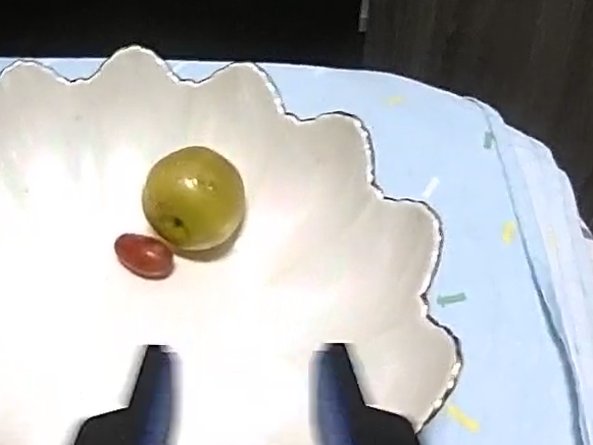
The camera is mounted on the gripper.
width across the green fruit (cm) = 5
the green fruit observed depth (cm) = 28
